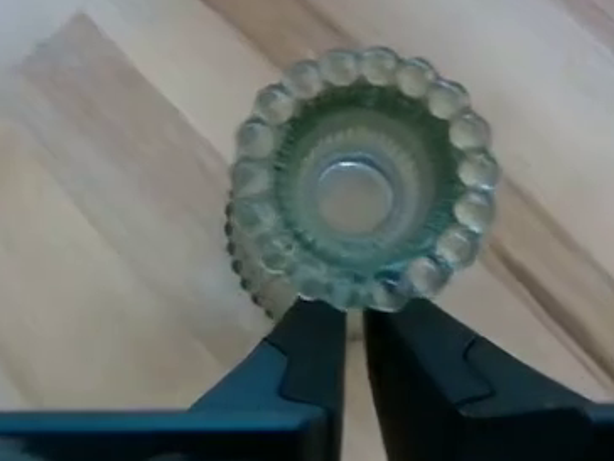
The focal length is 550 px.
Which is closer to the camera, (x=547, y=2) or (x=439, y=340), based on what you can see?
(x=439, y=340)

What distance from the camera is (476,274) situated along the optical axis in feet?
0.55

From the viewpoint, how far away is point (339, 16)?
0.575ft

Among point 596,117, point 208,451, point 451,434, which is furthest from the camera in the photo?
point 596,117

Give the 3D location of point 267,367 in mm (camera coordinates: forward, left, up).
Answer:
(68, 5, -17)

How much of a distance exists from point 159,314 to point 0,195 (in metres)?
0.06

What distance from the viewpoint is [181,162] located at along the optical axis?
0.17m

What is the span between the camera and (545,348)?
0.539ft

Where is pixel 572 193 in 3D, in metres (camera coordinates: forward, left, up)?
(0.167, -0.082, 0.011)

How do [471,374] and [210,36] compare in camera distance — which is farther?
[210,36]

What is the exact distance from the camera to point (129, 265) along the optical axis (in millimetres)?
171

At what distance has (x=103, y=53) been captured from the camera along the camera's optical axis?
17.9cm

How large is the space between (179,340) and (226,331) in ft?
0.05

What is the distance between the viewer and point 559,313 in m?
0.17

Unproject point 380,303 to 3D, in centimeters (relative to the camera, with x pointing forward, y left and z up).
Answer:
(9.1, -1.2, -1.2)

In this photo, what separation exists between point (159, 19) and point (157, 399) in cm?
12.1

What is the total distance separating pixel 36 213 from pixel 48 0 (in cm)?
7.2

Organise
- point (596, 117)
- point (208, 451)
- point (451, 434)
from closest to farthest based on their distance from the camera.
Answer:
1. point (208, 451)
2. point (451, 434)
3. point (596, 117)

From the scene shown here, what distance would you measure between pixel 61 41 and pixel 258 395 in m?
0.16

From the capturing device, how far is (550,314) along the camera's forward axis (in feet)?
0.54

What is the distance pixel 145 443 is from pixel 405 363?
5.1cm

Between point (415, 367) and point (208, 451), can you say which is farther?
point (415, 367)

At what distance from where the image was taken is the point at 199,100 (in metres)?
0.18
